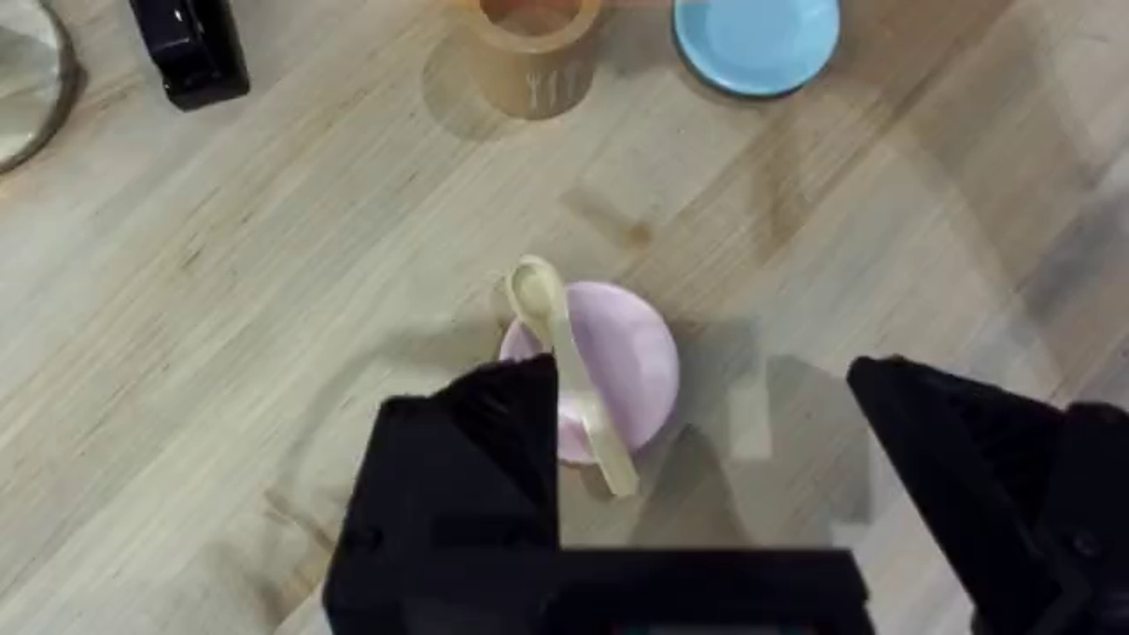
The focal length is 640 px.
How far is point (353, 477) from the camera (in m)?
0.282
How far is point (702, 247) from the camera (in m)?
0.304
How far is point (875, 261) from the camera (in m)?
0.305
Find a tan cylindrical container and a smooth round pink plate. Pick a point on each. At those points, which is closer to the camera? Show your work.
Tan cylindrical container: at (547, 62), depth ≈ 26.3 cm
Smooth round pink plate: at (625, 343), depth ≈ 29.0 cm
Compare the depths: 26.3 < 29.0
Answer: tan cylindrical container
